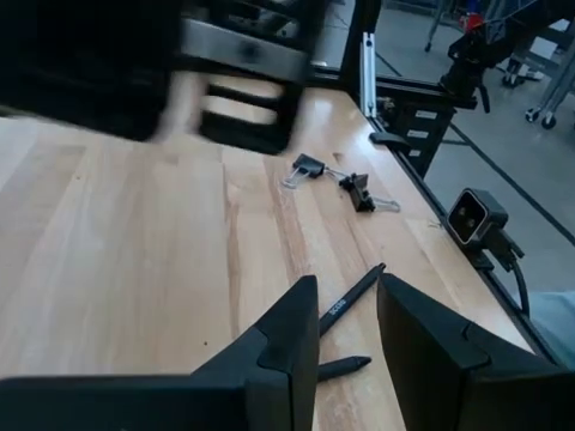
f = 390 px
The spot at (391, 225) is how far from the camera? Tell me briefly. Roughly 39.6 centimetres.
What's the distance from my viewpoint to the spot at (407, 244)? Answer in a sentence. That's 37.4 centimetres.
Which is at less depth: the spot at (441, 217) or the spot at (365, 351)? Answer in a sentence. The spot at (365, 351) is in front.
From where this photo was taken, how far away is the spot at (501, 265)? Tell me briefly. Roughly 34.0 centimetres from the viewpoint.
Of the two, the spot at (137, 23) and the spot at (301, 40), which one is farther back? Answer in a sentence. I'd go with the spot at (301, 40).
